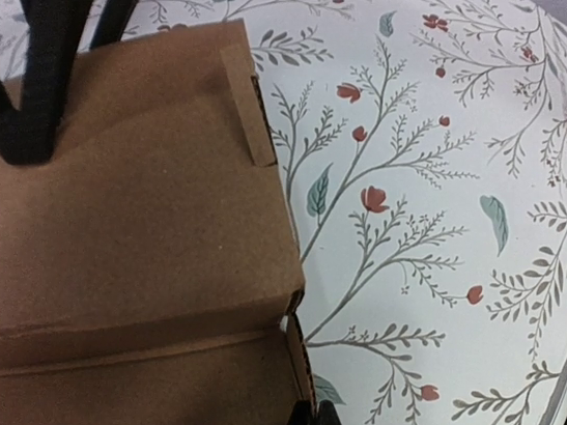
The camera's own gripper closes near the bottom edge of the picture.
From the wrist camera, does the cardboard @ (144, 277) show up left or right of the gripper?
Left.

